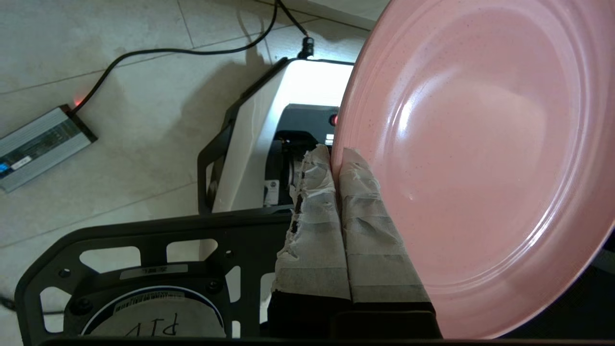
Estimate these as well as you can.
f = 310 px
[request] Where along the depth axis is point [71, 99], counting from the camera? In mm, please. Answer in a sentence.
[reply] It's 704 mm away.
[request] Give me the depth of the pink plate @ [480, 159]. In mm, please. Tell me briefly.
[reply] 179 mm or so.
[request] Where along the depth axis is point [407, 180], counting from the camera? In mm, please. Tell me briefly.
[reply] Close to 170 mm.
[request] Camera-to-point [495, 109] range? In mm, please. Answer in a sentence.
[reply] It's roughly 172 mm from the lens.
[request] Give an estimate of the distance between point [17, 25] and the pink plate @ [480, 159]. In mm, please. Tell me briefly.
[reply] Best guess: 890 mm.
[request] Not the pixel distance, the real one: how far is point [71, 99] from point [495, 109]? In mm, please. Tell me briefly.
[reply] Just about 846 mm.
[request] If I'm looking through this camera, how far away is point [423, 216]? In mm, please. Tell me briefly.
[reply] About 177 mm from the camera.
[request] If you stretched a string from point [407, 180] straight to point [423, 216], how long would it be? In mm, please. Answer in a sentence.
[reply] I get 25 mm.
